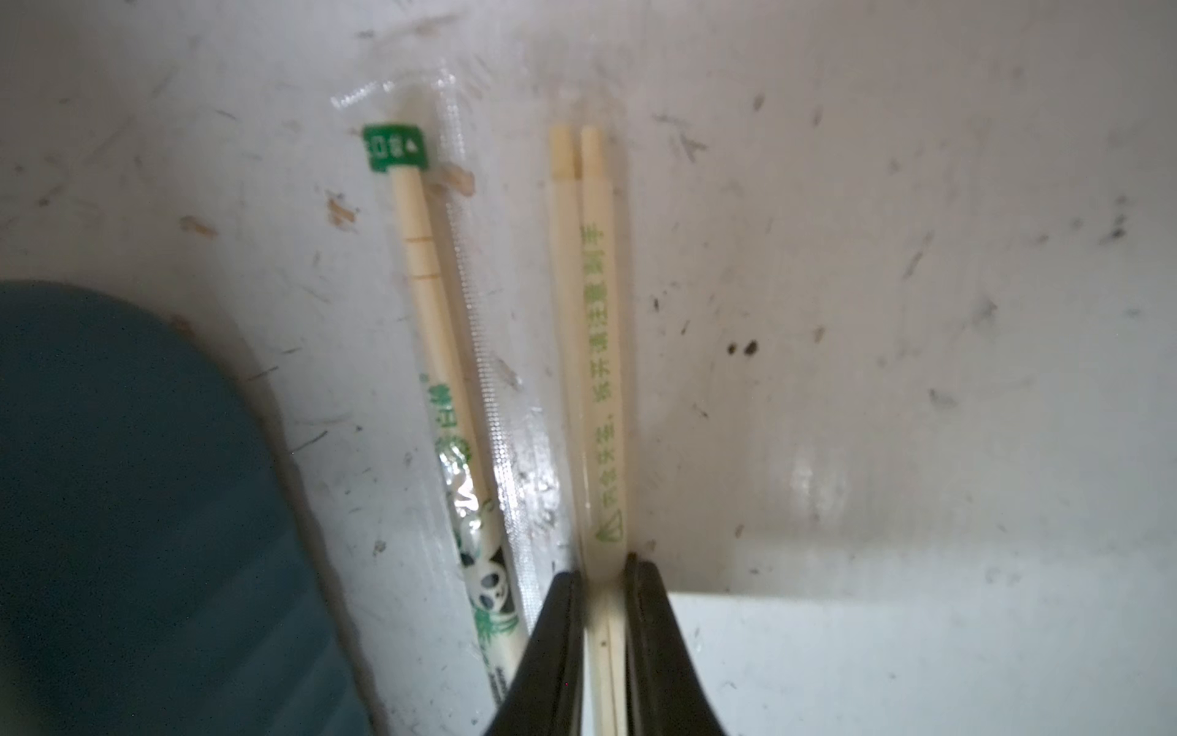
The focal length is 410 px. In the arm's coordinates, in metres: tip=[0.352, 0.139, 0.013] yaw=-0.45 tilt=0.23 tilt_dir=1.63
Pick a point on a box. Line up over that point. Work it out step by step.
Box: pixel (127, 509)
Spot straight below the gripper: (598, 597)
Gap right in the picture ≈ -0.074 m
Gap up in the picture ≈ 0.034 m
Picture right, in the arm's axes = (cos(yaw), sin(yaw)) = (cos(-0.45), sin(-0.45)) = (0.900, -0.435)
Picture up, in the arm's axes = (-sin(yaw), cos(yaw)) = (0.435, 0.900)
Move = gap right · picture right + gap up · picture up = -0.074 · (0.900, -0.435) + 0.034 · (0.435, 0.900) = (-0.052, 0.063) m
New position = tip + move = (0.352, 0.139) + (-0.052, 0.063) = (0.300, 0.202) m
Length of the move = √((-0.052)² + 0.063²) = 0.082 m
Lined up already (within 0.02 m)? 0.082 ≥ 0.02, so no
